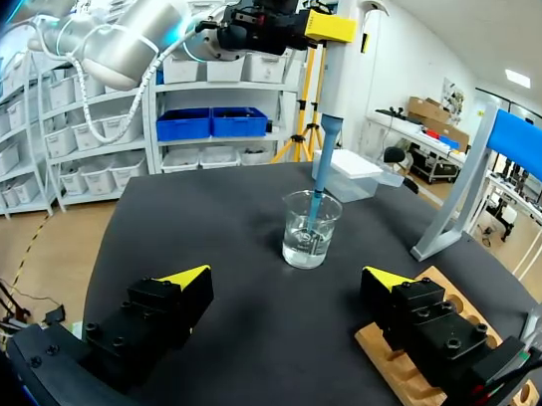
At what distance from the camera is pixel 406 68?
2139mm

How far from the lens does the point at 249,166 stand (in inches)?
20.32

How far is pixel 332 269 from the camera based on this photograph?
0.849 ft

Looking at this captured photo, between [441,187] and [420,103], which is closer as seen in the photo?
[420,103]

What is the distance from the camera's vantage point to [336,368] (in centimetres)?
14.6

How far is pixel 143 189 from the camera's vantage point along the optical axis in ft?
1.284

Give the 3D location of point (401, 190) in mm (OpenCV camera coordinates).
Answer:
(335, -30, 470)

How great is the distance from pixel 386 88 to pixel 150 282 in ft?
10.333

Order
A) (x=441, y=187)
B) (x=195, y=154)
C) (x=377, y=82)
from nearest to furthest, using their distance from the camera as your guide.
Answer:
(x=195, y=154)
(x=377, y=82)
(x=441, y=187)

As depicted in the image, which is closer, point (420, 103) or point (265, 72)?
point (265, 72)

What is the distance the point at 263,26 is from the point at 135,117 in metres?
1.669

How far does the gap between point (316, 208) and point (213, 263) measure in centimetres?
14.6

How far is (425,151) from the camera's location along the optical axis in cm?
248.9

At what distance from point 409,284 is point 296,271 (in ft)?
0.628

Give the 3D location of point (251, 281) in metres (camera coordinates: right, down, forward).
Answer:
(-0.024, 0.093, 0.239)

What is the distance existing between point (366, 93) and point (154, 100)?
7.841ft

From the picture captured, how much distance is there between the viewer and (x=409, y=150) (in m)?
2.668

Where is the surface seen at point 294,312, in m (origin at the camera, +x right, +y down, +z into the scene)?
(0.023, 0.119, 0.204)

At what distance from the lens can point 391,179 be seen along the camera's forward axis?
446mm

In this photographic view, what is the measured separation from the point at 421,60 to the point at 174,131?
361.3 cm

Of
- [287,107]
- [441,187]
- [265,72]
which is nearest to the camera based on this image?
[265,72]

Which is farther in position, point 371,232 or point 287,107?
point 287,107

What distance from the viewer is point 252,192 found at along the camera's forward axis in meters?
0.413
